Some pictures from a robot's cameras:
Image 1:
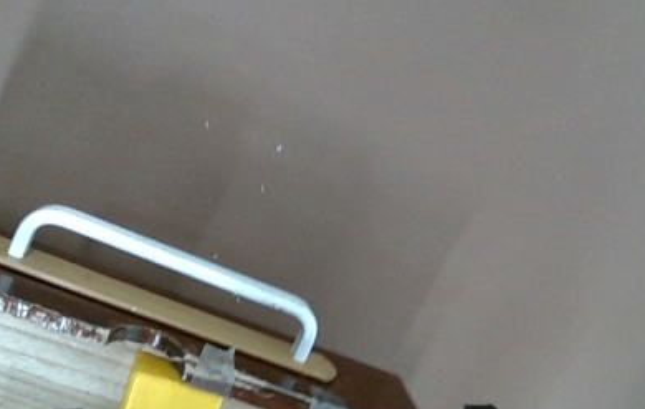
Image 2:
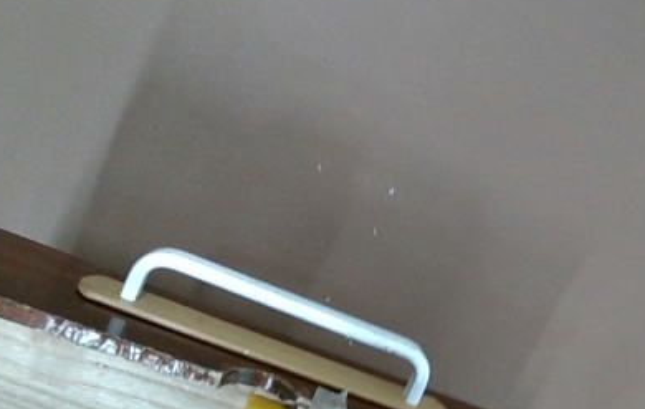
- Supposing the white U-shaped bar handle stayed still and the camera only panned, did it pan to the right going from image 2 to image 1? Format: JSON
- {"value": "yes"}
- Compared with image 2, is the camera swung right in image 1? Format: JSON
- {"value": "yes"}
